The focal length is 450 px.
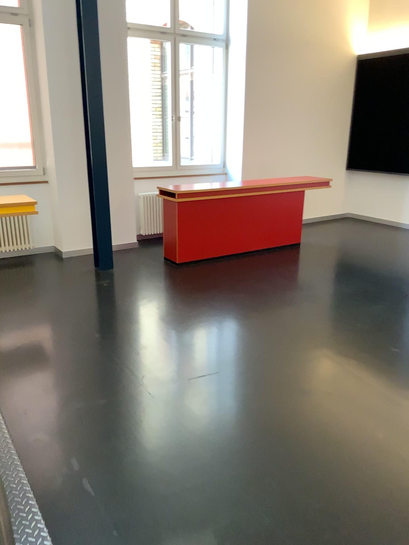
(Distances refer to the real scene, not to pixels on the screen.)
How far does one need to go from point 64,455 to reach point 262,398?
1167 millimetres

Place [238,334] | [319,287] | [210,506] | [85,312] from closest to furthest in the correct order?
1. [210,506]
2. [238,334]
3. [85,312]
4. [319,287]

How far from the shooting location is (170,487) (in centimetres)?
205

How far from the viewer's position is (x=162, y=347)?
3367 mm

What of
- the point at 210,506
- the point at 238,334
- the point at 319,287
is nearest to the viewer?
the point at 210,506

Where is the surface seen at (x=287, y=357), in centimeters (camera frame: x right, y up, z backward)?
(60, -65, -323)

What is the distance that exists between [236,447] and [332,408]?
2.20 ft

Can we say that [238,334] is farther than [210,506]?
Yes

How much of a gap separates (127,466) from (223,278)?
2.90 meters

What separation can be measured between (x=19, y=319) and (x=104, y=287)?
3.14 ft

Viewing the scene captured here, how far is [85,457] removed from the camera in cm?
222

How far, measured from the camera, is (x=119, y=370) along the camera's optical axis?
303 cm

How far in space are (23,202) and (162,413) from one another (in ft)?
8.80

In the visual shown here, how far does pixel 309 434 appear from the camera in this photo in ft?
7.93

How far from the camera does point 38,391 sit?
276 cm

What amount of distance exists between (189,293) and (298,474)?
8.17ft

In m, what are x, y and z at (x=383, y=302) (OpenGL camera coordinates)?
(1.69, -0.34, -4.27)

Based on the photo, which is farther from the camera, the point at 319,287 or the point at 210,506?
the point at 319,287

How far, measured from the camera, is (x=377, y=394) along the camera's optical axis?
2.79m

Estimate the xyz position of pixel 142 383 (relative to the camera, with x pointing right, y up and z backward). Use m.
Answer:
(-0.39, -0.74, -2.88)

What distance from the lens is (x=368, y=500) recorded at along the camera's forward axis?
200cm

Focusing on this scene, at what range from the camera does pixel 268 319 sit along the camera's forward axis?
3.87 m
